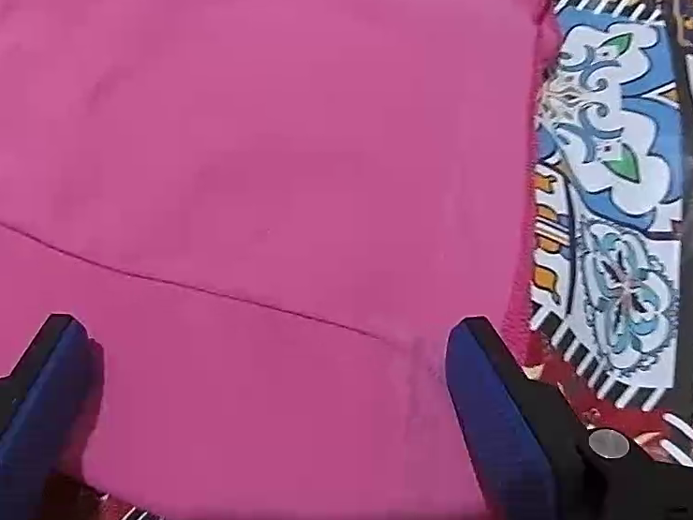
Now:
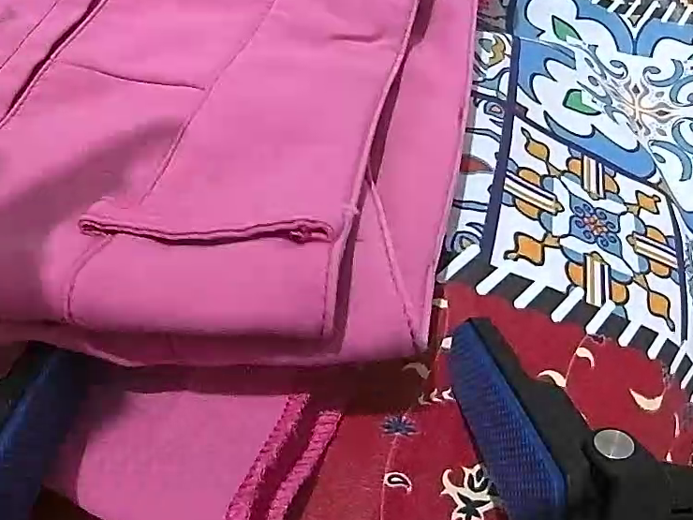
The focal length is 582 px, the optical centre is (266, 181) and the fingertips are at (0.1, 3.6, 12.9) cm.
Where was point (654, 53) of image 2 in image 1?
[566, 39]
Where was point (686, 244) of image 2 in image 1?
[581, 222]
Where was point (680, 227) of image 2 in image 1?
[576, 206]
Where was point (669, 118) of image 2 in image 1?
[576, 102]
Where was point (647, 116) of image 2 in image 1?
[554, 99]
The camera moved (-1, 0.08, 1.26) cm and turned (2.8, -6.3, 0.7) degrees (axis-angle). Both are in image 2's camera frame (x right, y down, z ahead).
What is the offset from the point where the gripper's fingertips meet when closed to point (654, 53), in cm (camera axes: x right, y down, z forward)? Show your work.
Match in image 1: (566, 39)
Lens distortion: too large to triangulate
Estimated depth ≈ 23.2 cm
Right of the camera ≈ 18.9 cm
Down from the camera ≈ -6.2 cm
Offset = (right, down, depth) - fingertips = (18.9, -6.2, 23.2) - (0.1, 3.6, 12.9) = (18.8, -9.8, 10.3) cm
Is that point where the fingertips would close? no
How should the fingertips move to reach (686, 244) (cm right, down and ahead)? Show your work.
Match in image 1: (581, 222)
Lens distortion: too large to triangulate
Estimated depth ≈ 15.3 cm
Right of the camera ≈ 13.8 cm
Down from the camera ≈ 2.1 cm
Offset = (right, down, depth) - fingertips = (13.8, 2.1, 15.3) - (0.1, 3.6, 12.9) = (13.7, -1.5, 2.4) cm
Is that point where the fingertips would close? no
